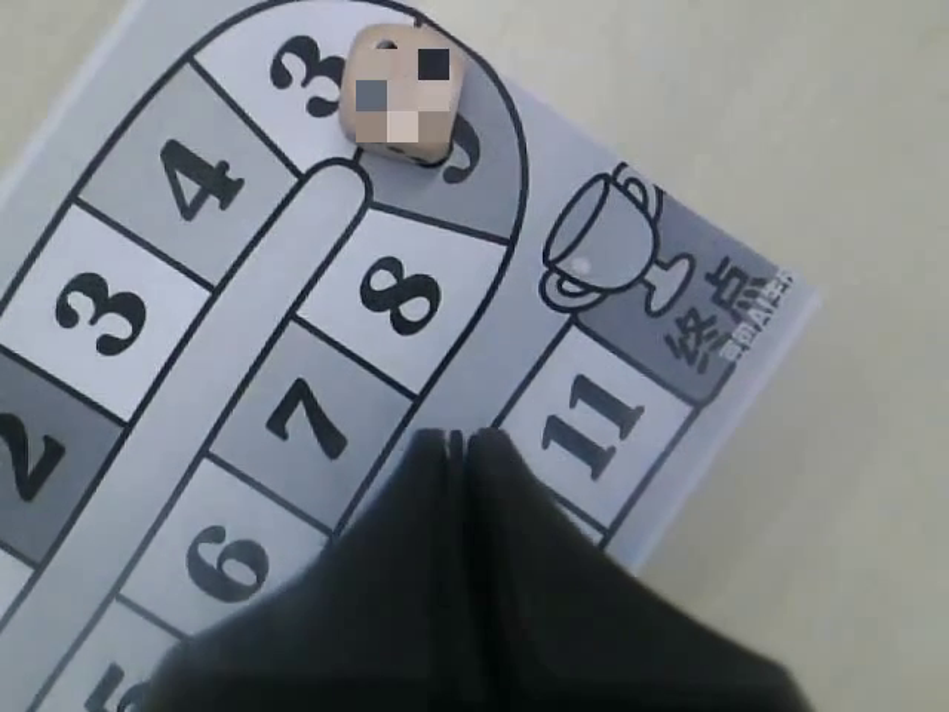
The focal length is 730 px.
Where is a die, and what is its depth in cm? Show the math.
Location: (396, 92)
Opposite edges: (341, 79), (458, 101)
Apparent size = √((458 − 341)² + (101 − 79)²) = 119 px
True size ≈ 3.0 cm
Distance = focal length × true size ÷ apparent size = 730 × 3.0 ÷ 119 = 18.4 cm
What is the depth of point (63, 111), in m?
0.20
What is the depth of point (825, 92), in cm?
21.9
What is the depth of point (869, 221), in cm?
22.0
